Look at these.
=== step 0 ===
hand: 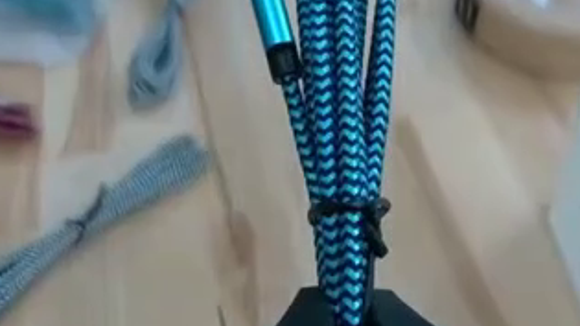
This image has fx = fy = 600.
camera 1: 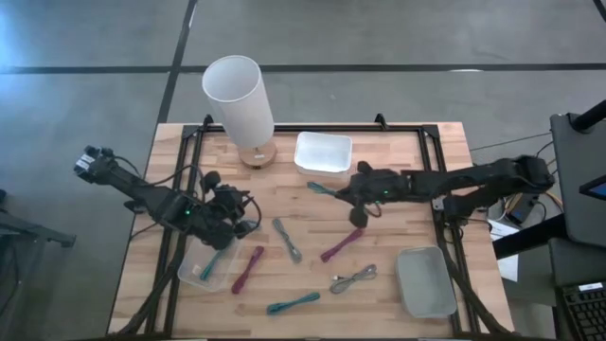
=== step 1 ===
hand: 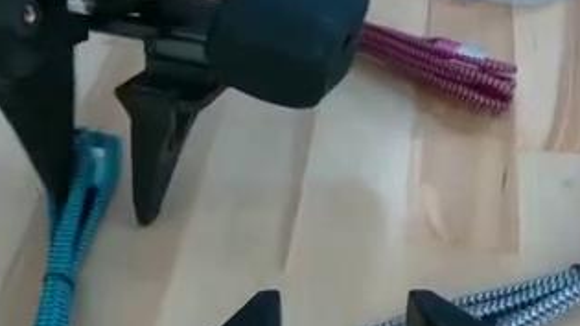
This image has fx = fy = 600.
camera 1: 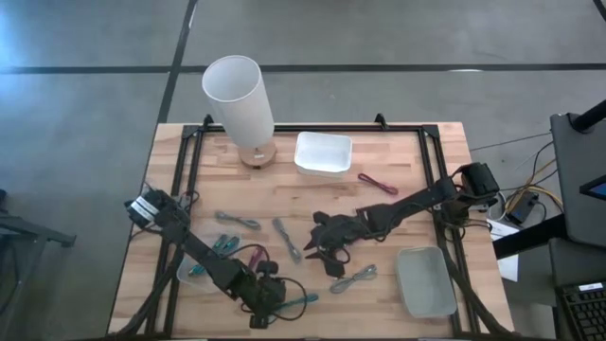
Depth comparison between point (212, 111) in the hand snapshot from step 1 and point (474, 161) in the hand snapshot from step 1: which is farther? point (212, 111) in the hand snapshot from step 1
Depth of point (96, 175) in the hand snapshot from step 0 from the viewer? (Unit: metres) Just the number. 0.344
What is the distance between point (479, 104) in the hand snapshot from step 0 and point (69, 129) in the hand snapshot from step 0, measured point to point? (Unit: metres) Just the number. 0.252
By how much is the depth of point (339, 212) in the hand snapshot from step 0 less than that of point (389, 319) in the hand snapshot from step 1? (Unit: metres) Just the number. 0.098
